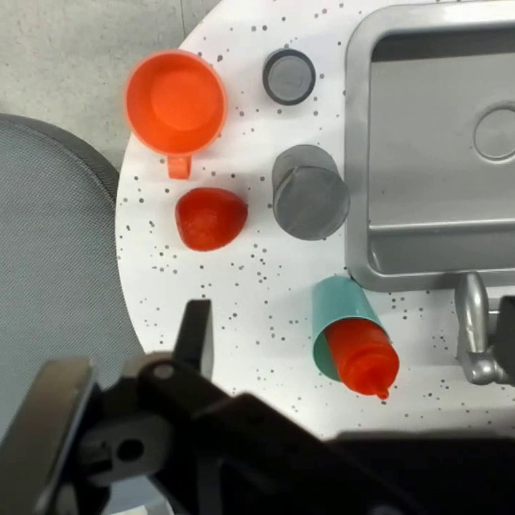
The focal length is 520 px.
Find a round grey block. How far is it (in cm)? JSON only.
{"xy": [311, 204], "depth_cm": 28.0}
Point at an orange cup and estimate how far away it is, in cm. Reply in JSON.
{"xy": [174, 91], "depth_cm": 31.5}
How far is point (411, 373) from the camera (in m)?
0.394
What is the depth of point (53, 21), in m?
0.839
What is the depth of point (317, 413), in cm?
41.1
